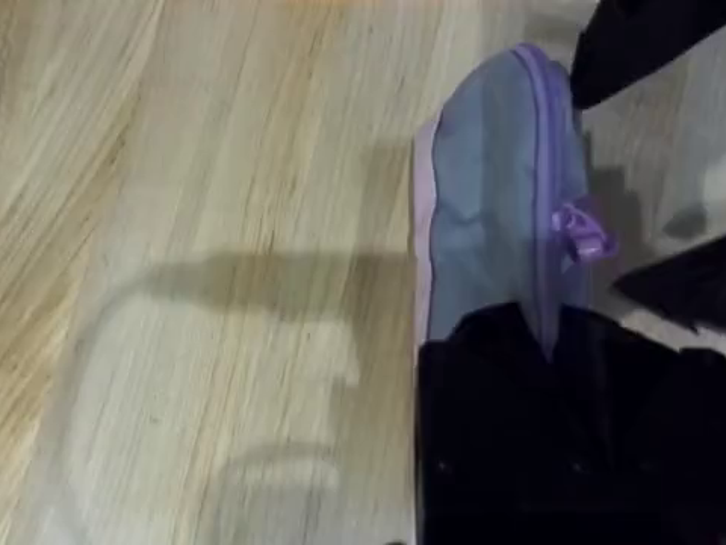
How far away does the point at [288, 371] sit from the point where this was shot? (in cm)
I'd say 27.3 cm.
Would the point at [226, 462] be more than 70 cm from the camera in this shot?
no
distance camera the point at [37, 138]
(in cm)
I'd estimate 28.1 cm.
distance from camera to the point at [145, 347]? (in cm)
The camera is 27.3 cm from the point at [145, 347].
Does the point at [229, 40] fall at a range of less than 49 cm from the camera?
yes
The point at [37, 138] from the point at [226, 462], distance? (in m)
approx 0.182 m
